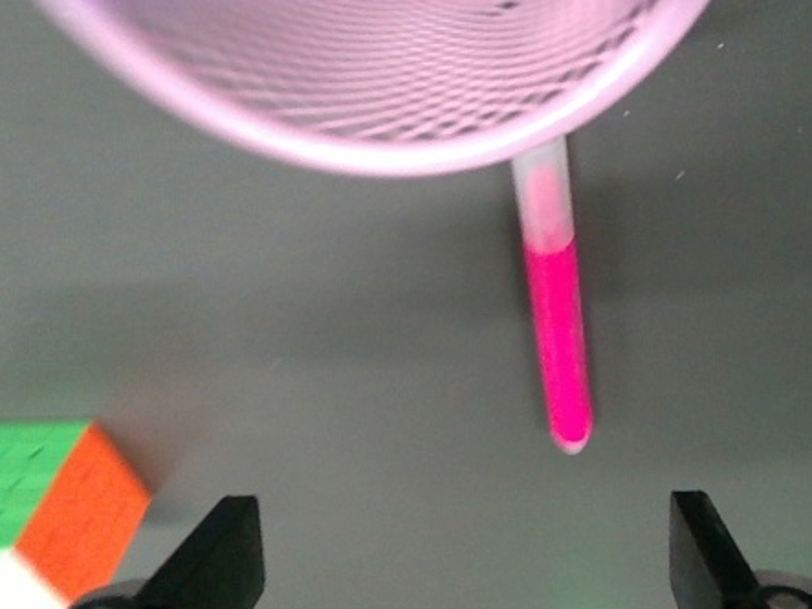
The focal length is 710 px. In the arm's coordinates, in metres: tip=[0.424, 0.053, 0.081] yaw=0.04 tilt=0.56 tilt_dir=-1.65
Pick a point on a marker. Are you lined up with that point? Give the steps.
Marker: pixel (559, 343)
Spot straight below the gripper: (500, 289)
Gap right in the picture ~ 0.020 m
Gap up in the picture ~ -0.017 m
Picture right, in the arm's axes = (cos(yaw), sin(yaw)) = (cos(0.04), sin(0.04)) = (0.999, 0.040)
Picture up, in the arm's axes = (-sin(yaw), cos(yaw)) = (-0.040, 0.999)
Move = gap right * picture right + gap up * picture up = 0.020 * (0.999, 0.040) + (-0.017) * (-0.040, 0.999) = (0.021, -0.016) m
New position = tip + move = (0.424, 0.053) + (0.021, -0.016) = (0.445, 0.037) m
Length of the move = sqrt(0.021**2 + (-0.016)**2) = 0.026 m
Lined up (within 0.02 m)? 0.026 >= 0.02, so no
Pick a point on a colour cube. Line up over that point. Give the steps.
Colour cube: pixel (30, 521)
Spot straight below the gripper: (500, 289)
Gap right in the picture ~ -0.176 m
Gap up in the picture ~ -0.081 m
Picture right, in the arm's axes = (cos(yaw), sin(yaw)) = (cos(0.04), sin(0.04)) = (0.999, 0.040)
Picture up, in the arm's axes = (-sin(yaw), cos(yaw)) = (-0.040, 0.999)
Move = gap right * picture right + gap up * picture up = -0.176 * (0.999, 0.040) + (-0.081) * (-0.040, 0.999) = (-0.173, -0.088) m
New position = tip + move = (0.424, 0.053) + (-0.173, -0.088) = (0.251, -0.035) m
Length of the move = sqrt((-0.173)**2 + (-0.088)**2) = 0.194 m
Lined up already (within 0.02 m)? 0.194 >= 0.02, so no
